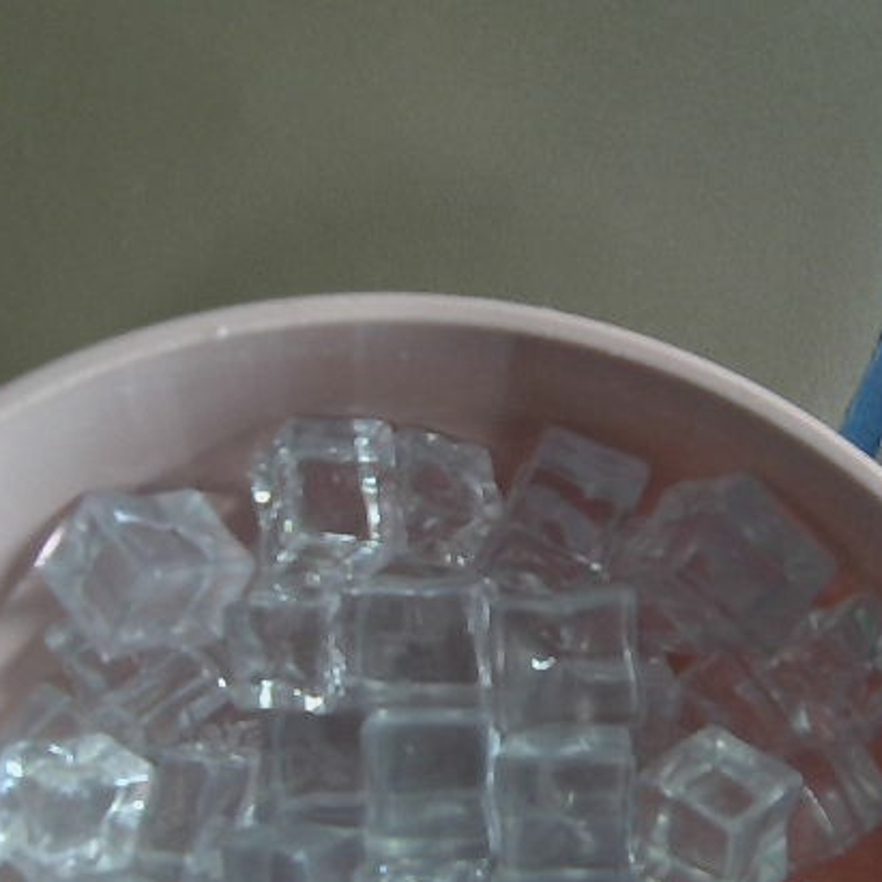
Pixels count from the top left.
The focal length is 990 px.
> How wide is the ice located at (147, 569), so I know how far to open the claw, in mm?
roughly 29 mm
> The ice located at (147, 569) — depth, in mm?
roughly 161 mm
